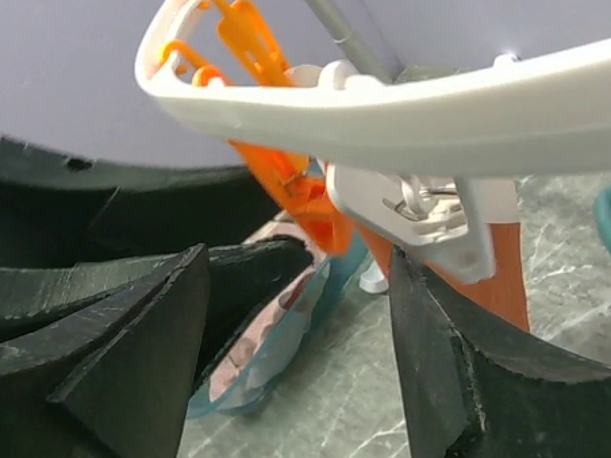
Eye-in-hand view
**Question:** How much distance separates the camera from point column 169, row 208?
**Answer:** Roughly 0.185 metres.

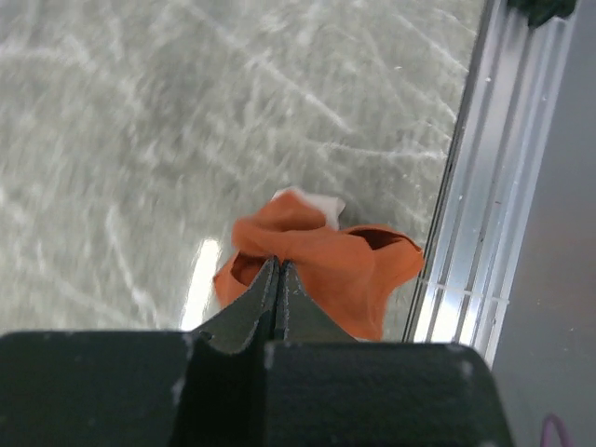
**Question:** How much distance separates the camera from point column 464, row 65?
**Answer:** Roughly 0.378 metres.

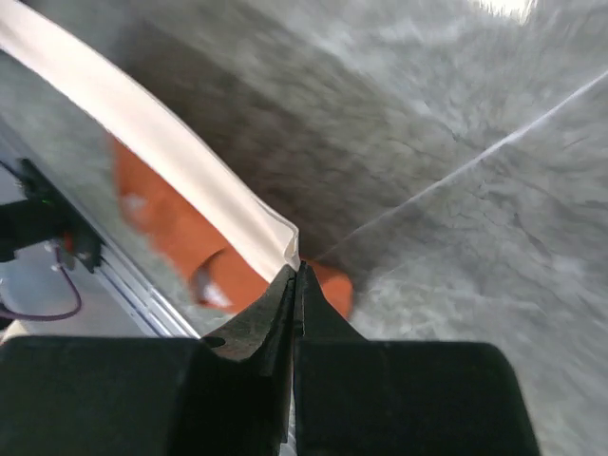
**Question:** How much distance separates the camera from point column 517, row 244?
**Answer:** Roughly 0.194 metres.

